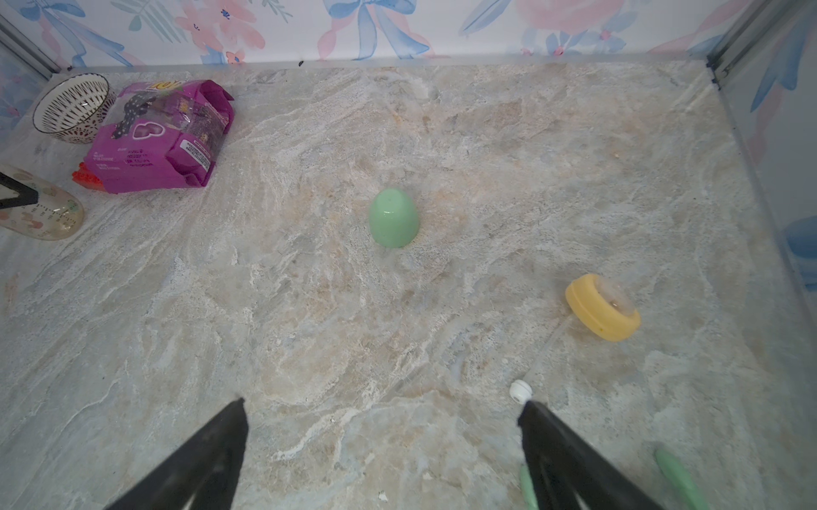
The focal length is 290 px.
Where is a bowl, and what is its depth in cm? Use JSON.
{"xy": [72, 110], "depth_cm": 46.0}
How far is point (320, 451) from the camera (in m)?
0.28
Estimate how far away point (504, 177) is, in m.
0.37
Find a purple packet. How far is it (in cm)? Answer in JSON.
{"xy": [168, 121], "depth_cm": 37.5}
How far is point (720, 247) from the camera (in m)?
0.31
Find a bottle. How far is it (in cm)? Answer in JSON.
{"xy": [55, 220], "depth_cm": 39.3}
